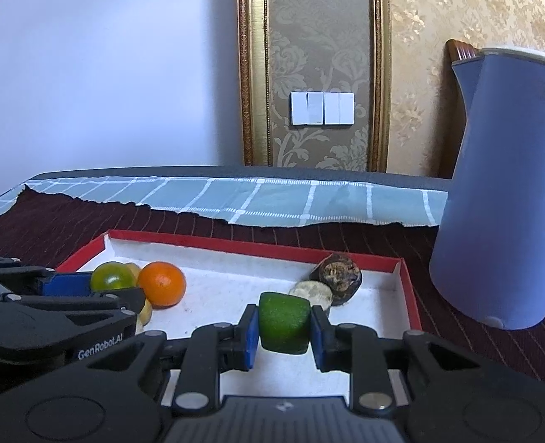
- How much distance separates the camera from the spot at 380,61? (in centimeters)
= 74.2
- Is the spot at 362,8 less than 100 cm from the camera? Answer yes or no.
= Yes
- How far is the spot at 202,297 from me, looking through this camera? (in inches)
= 10.8
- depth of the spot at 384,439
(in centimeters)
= 4.3
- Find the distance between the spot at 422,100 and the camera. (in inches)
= 33.5
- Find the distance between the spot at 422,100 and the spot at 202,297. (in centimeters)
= 90.7
